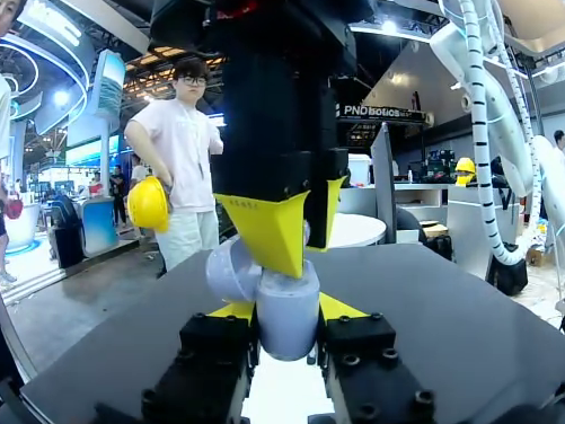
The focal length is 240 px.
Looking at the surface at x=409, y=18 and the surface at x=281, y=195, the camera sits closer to the surface at x=281, y=195.
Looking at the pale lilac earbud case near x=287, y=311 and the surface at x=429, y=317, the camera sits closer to the pale lilac earbud case near x=287, y=311.
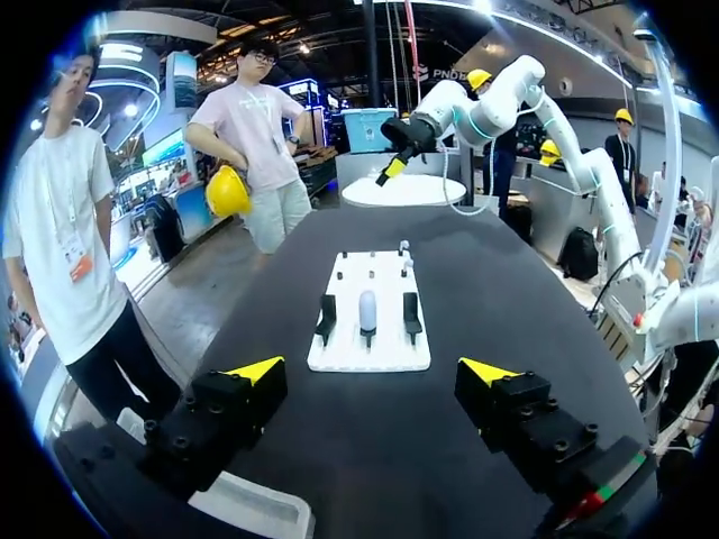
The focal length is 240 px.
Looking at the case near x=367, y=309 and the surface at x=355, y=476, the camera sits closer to the surface at x=355, y=476.
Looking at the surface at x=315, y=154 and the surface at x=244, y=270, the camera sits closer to the surface at x=244, y=270.
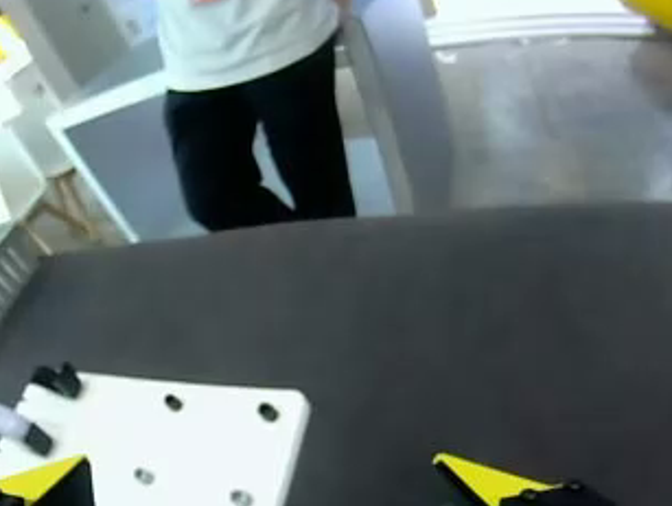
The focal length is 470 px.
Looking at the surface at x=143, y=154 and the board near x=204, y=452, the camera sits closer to the board near x=204, y=452.
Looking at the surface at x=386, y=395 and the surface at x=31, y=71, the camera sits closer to the surface at x=386, y=395.
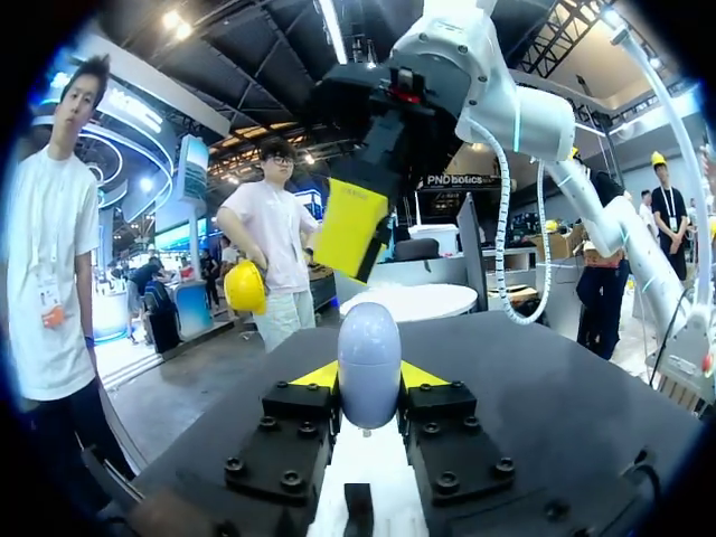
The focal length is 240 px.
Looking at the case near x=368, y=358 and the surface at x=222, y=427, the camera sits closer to the case near x=368, y=358.
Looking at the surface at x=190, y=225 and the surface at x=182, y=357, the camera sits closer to the surface at x=182, y=357.
